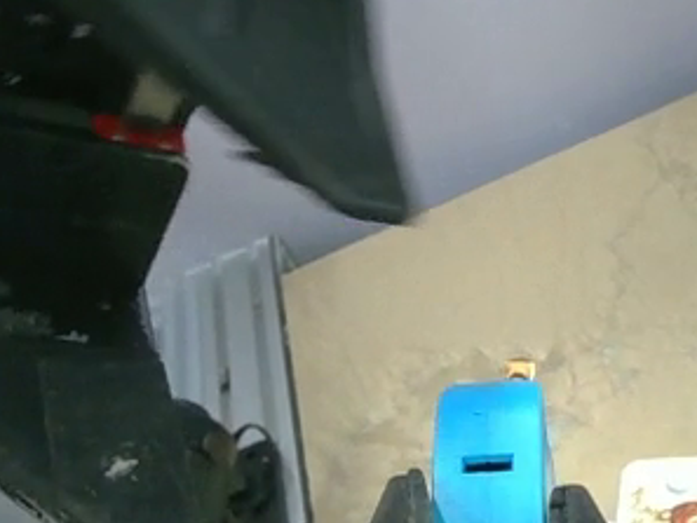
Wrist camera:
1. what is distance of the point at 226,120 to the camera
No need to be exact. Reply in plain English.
Looks like 14 cm.
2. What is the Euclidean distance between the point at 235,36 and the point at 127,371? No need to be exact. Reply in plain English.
Approximately 10 cm.
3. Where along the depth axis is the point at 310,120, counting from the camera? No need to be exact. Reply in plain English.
About 14 cm.
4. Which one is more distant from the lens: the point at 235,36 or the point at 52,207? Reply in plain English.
It would be the point at 52,207.
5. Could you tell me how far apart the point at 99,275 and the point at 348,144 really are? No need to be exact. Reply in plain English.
I get 11 cm.
